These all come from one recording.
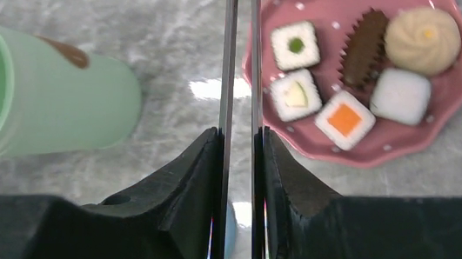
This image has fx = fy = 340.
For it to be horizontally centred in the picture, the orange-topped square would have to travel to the left.
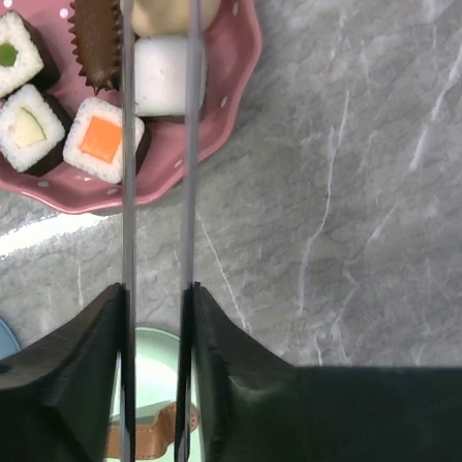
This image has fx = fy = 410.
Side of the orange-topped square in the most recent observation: left.
